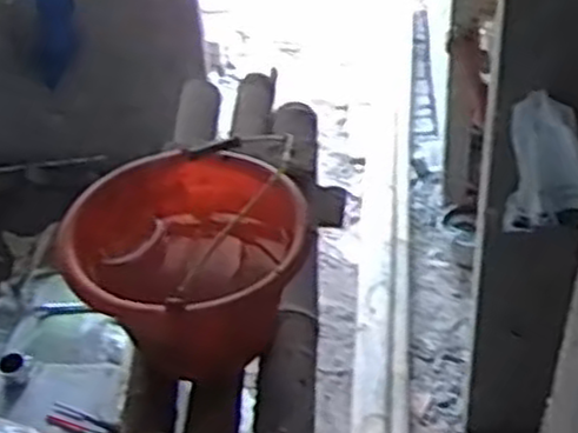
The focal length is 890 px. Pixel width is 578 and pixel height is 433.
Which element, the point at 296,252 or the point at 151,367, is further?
the point at 151,367

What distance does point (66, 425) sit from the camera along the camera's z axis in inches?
84.49

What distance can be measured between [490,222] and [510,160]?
23.4cm

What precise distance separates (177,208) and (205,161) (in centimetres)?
8.0

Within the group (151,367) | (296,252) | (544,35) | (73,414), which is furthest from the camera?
(73,414)

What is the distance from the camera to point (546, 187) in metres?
2.159

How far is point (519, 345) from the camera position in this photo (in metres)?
2.696

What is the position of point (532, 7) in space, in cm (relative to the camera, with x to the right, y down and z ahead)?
(54.1, -46.4, 197.3)

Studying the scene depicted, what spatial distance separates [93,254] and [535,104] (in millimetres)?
1296

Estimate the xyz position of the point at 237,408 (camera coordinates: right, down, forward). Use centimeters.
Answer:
(-6.9, 25.5, 117.5)

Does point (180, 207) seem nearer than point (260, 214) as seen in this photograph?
No

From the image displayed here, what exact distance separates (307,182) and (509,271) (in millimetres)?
1322

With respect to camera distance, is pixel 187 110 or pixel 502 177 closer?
pixel 187 110

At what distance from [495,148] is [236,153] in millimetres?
1231

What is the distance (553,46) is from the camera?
2.018 meters

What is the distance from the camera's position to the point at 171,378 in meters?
1.159

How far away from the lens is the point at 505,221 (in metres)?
2.341

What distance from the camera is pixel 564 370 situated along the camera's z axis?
4.012 feet

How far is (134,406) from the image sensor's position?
1.160 m

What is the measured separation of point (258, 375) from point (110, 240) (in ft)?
0.873

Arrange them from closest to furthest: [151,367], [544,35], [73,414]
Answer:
[151,367] < [544,35] < [73,414]

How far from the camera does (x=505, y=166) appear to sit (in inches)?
88.78

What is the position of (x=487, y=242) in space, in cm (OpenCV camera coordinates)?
(54.6, 7.3, 243.4)
